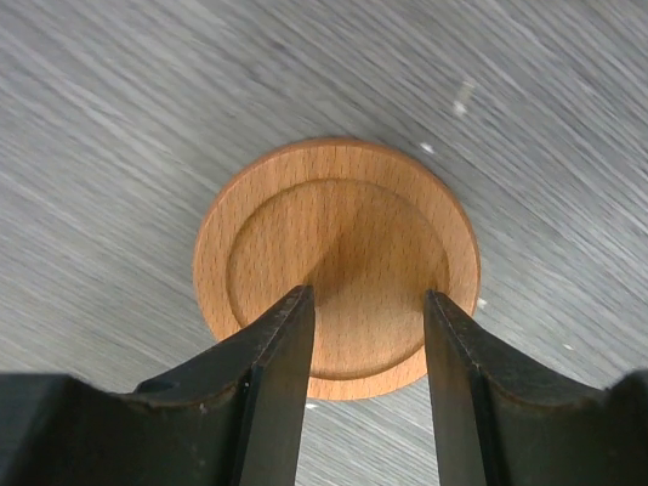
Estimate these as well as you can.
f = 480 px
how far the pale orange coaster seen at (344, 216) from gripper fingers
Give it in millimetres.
About 26 mm.
